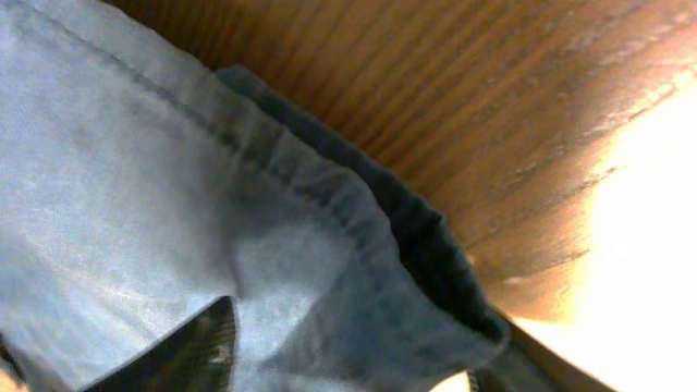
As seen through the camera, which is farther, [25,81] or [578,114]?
[25,81]

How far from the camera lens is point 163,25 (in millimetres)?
100

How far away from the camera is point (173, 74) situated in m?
0.094

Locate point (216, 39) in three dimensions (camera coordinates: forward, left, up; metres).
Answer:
(0.095, 0.035, 0.042)

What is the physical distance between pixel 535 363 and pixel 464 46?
0.204 ft

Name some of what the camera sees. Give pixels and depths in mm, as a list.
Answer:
- hem (326, 207): 89 mm

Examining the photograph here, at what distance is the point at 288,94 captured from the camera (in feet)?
0.301

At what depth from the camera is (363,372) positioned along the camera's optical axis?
9.6 cm

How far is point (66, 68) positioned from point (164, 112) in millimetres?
38

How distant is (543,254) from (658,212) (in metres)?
0.023

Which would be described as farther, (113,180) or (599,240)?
(113,180)

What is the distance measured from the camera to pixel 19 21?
4.31 inches

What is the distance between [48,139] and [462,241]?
0.470 feet

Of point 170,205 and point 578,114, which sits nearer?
point 578,114

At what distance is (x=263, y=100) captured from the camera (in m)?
0.090

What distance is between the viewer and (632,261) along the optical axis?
75mm

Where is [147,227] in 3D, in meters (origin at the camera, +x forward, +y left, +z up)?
(0.122, 0.068, -0.011)

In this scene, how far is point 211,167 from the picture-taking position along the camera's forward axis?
0.100 metres
